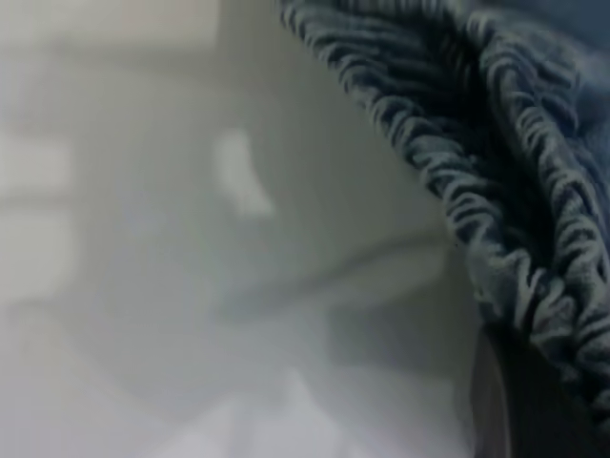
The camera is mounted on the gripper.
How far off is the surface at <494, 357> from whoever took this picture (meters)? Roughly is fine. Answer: 0.11m from the camera.
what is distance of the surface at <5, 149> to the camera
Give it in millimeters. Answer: It's 179mm away.
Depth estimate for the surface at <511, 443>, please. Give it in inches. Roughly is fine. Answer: About 3in from the camera.
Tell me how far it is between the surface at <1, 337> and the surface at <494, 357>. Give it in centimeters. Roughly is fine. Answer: ~15cm
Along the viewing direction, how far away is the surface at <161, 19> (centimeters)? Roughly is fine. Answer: 19cm.
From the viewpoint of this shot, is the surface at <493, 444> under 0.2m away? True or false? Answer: True.
